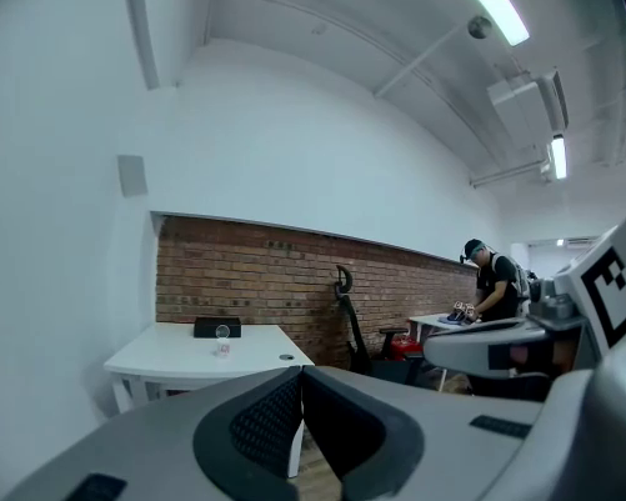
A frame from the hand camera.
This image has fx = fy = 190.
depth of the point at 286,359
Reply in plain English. Roughly 0.699 m.
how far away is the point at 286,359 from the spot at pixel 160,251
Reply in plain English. They're about 0.980 m apart.
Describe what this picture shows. A room with white upper walls and brick below, where a person in a cap leans over a table on the right, a white table stands on the left, and dark gripper jaws fill the bottom foreground.
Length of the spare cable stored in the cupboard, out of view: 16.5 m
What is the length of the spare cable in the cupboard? 16.5 m
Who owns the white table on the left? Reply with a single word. Unknown
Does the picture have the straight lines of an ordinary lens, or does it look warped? It looks warped, with straight edges bending as in a wide-angle fisheye view.
